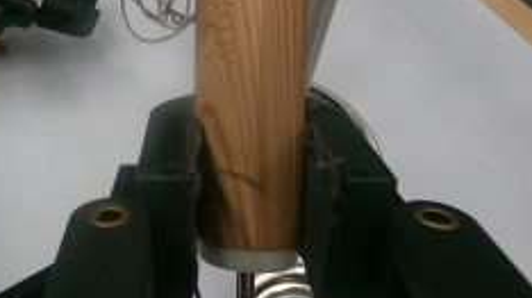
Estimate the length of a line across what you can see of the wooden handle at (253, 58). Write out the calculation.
Actual size ≈ 2.1 cm
Opposite edges: (196, 58), (305, 58)
Apparent size = 305 - 196 = 109 px
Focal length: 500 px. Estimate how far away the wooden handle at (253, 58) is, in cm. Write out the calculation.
Depth = focal length × actual size / apparent size = 500 × 2.1 / 109 = 9.6 cm
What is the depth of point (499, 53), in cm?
39.9
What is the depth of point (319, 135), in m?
0.09
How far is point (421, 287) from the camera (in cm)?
6.2
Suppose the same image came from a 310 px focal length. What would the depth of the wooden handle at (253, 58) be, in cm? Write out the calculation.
Depth = focal length × actual size / apparent size = 310 × 2.1 / 109 = 6.0 cm
